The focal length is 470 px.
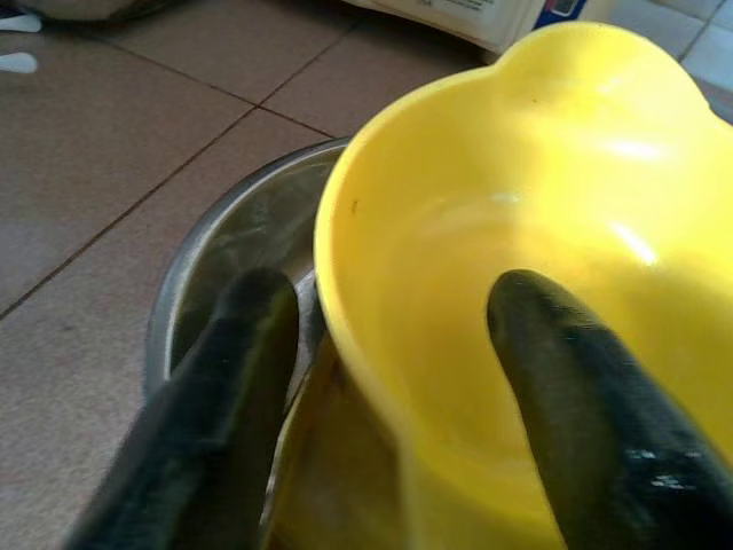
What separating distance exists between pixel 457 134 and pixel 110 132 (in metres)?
0.141

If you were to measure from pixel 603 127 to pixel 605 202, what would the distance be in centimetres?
2.3

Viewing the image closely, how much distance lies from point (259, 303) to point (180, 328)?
0.052 metres

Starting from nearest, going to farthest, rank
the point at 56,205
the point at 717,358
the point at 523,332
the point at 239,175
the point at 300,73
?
the point at 523,332 → the point at 717,358 → the point at 56,205 → the point at 239,175 → the point at 300,73

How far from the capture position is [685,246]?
0.451 feet

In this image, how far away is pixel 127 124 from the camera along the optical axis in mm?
189

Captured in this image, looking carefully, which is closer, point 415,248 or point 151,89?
point 415,248

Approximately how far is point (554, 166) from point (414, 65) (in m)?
0.149

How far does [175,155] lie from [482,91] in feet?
0.400

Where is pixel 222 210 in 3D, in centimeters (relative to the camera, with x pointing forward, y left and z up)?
(14.5, 4.6, 1.9)

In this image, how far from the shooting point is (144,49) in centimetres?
22.2

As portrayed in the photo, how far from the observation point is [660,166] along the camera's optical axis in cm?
13.7

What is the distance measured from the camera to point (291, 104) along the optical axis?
0.218m

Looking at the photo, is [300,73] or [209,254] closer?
[209,254]

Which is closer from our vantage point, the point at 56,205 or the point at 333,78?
the point at 56,205

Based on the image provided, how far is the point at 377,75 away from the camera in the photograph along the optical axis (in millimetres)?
250

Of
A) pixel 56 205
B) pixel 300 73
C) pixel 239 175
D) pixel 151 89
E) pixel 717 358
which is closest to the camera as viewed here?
pixel 717 358

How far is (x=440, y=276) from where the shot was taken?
136 mm

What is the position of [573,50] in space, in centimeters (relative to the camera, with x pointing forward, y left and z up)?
(12.9, -5.8, 6.2)

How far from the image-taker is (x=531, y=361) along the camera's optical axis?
3.07 inches

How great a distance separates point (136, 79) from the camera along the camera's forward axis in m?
0.208

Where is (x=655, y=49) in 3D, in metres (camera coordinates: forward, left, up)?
(0.127, -0.080, 0.061)

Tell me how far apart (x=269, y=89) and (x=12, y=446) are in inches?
6.95
